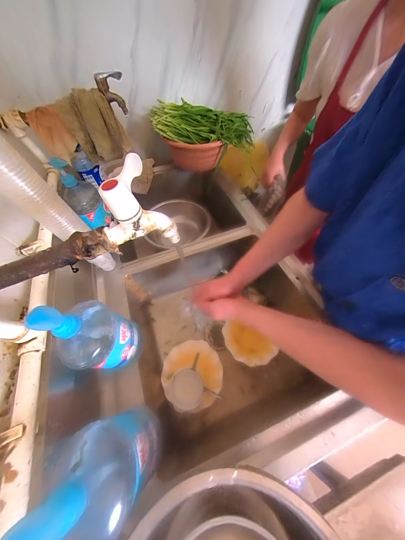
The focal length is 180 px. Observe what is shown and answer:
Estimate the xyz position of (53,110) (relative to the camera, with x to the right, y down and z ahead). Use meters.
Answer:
(-0.394, -0.421, 0.462)

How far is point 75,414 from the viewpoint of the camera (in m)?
0.403

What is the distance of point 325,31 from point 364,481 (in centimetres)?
107.7

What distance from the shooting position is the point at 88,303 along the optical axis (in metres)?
0.344

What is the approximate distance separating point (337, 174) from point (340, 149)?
4.0cm

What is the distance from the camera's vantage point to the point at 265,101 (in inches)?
39.60

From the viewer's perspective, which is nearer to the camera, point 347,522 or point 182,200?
point 347,522

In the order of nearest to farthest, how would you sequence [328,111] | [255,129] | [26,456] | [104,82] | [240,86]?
[26,456]
[104,82]
[328,111]
[240,86]
[255,129]

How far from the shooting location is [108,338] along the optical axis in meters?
0.315

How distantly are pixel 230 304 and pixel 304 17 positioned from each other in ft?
4.589

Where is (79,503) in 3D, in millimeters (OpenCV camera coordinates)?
(-132, 250, 188)

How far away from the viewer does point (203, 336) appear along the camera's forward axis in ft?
2.262

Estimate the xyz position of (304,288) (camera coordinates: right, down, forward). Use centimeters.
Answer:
(32.3, 5.9, 55.4)

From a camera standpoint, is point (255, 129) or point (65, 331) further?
point (255, 129)

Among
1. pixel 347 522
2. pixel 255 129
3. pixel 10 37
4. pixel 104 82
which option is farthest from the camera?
pixel 255 129

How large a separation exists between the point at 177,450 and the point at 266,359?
37.9 centimetres

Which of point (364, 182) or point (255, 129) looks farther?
point (255, 129)

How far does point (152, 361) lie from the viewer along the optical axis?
2.166 feet

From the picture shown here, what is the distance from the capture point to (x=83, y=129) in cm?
50.7

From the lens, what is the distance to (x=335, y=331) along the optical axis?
0.288 meters

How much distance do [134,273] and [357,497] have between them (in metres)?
0.714

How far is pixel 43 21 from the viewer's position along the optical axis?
1.793 ft

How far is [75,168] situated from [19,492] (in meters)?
0.820
